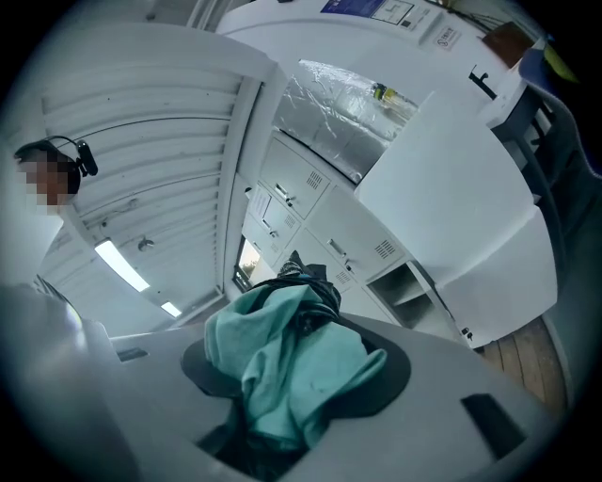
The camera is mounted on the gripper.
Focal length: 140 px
**Question:** Can you tell how far the spot at (253, 137) is from the camera?
**Answer:** Approximately 1.31 meters.

**Question:** Tell me the distance between the camera and the spot at (181, 272).
**Answer:** Approximately 2.41 meters.

**Question:** depth check: the spot at (184, 281) beyond the spot at (221, 287)? (yes/no)
**Answer:** No.

